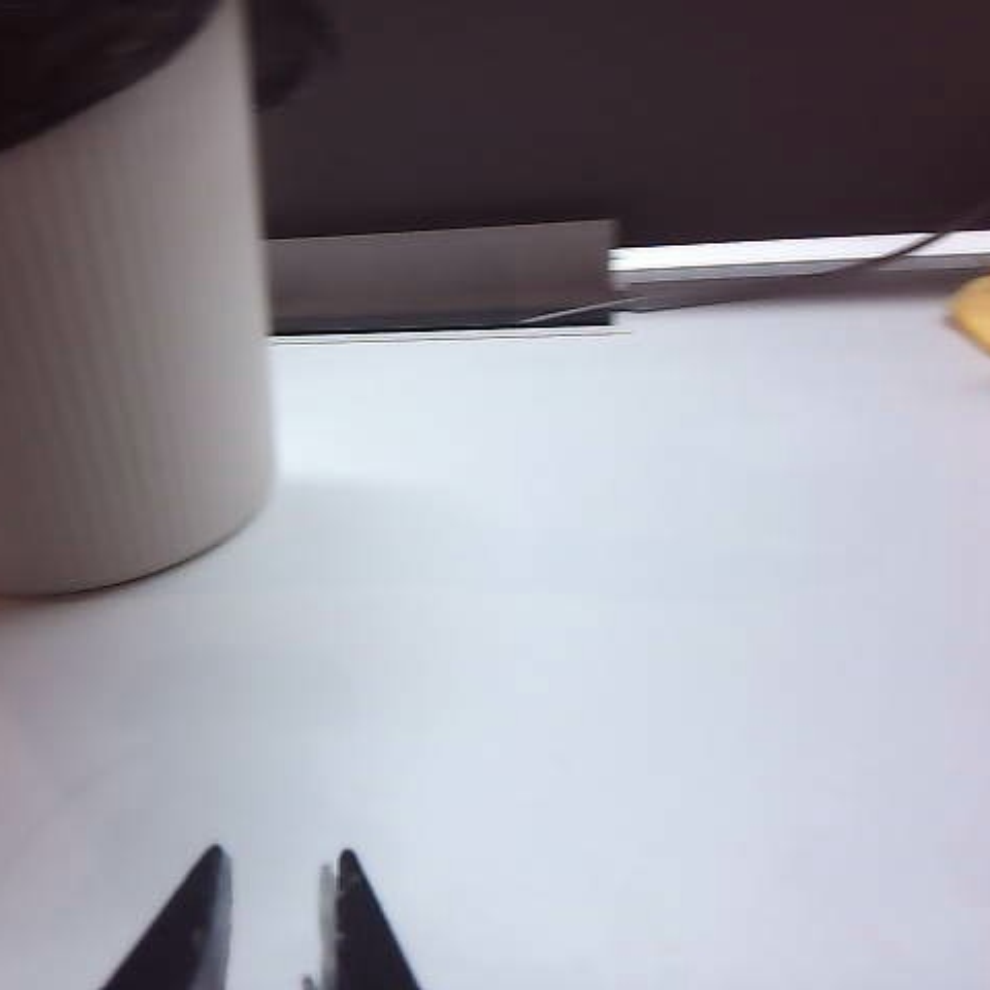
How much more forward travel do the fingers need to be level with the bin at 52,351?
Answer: approx. 28.3 centimeters
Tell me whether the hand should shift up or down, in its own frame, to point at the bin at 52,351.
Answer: down
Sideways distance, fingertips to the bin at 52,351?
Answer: left: 12.0 centimeters
